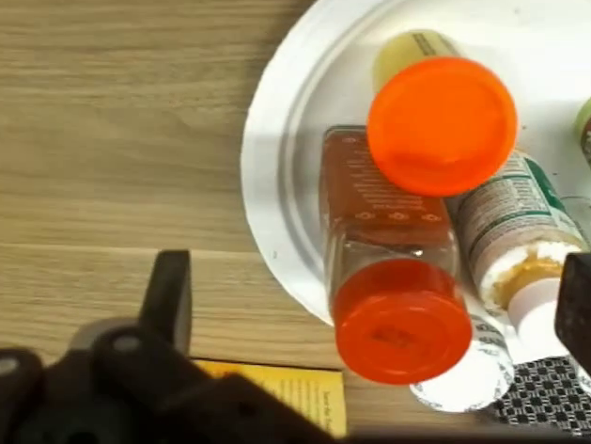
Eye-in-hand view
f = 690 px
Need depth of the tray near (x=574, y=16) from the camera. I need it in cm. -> ~27.3 centimeters
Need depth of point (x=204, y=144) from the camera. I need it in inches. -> ~12.1 inches
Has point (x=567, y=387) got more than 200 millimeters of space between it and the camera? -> yes
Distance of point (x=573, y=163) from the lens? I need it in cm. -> ~31.3 centimeters
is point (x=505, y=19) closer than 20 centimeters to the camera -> no
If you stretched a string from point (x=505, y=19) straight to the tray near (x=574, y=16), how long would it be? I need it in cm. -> ~2.6 centimeters
